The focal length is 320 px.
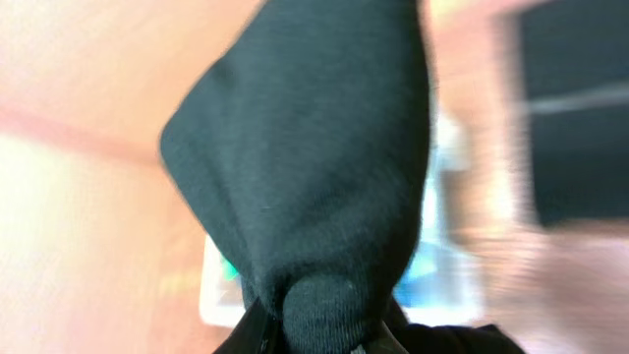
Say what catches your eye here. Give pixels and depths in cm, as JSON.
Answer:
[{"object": "container", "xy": [447, 280], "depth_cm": 35.8}]

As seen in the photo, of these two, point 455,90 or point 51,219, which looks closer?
point 455,90

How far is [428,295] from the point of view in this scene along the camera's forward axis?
1.126ft

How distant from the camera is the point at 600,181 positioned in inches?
10.16

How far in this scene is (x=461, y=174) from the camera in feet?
1.279

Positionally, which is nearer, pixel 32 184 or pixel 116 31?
pixel 116 31

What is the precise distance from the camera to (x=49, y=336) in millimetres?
666

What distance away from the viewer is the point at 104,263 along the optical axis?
78.2 centimetres

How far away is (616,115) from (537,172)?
0.071 meters

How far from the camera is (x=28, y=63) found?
68.0 cm

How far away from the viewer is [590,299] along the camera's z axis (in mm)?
276

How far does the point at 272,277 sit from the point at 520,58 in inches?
14.57

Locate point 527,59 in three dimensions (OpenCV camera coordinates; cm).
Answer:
(22.2, -12.0, 32.5)

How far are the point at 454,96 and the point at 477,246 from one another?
19.7 centimetres

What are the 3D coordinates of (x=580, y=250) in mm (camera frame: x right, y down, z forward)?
(246, 68, 289)

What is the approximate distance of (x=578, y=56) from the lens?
0.956 ft

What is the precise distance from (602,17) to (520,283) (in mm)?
258

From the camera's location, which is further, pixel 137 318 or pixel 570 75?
pixel 137 318
